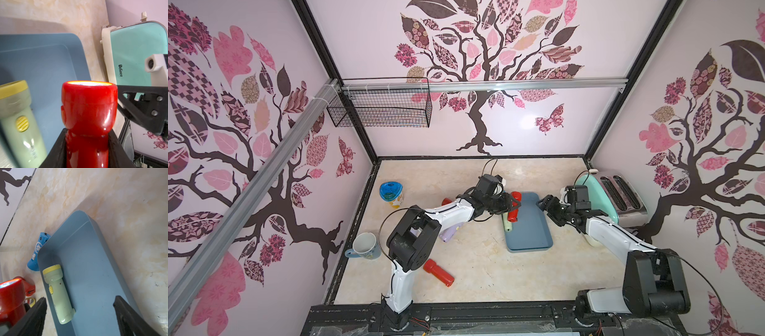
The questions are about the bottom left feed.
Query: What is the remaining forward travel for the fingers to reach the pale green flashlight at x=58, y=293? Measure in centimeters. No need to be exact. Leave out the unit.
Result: 9
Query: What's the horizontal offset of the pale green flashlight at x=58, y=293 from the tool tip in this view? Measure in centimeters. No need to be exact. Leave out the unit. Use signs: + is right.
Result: -5
